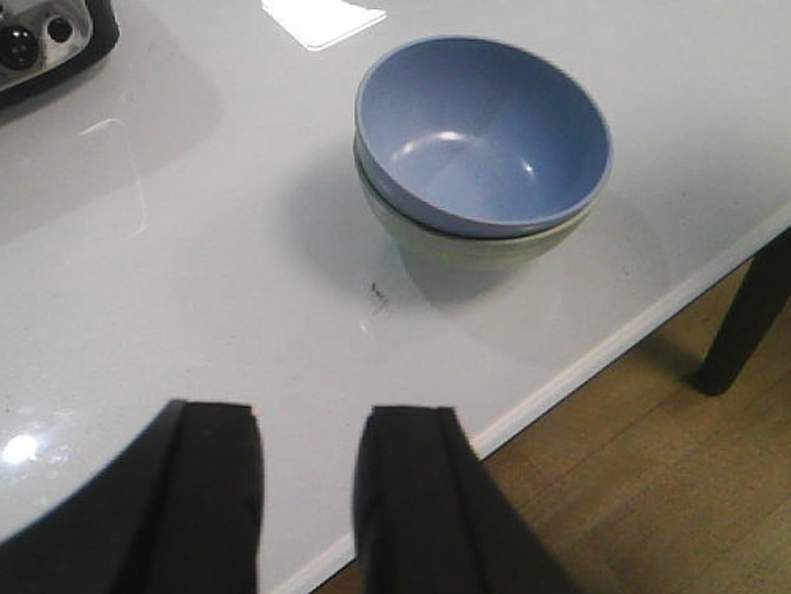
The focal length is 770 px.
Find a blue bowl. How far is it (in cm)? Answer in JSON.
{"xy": [478, 137], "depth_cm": 45.2}
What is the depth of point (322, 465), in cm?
36.9
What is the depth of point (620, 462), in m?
1.150
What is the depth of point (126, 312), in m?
0.425
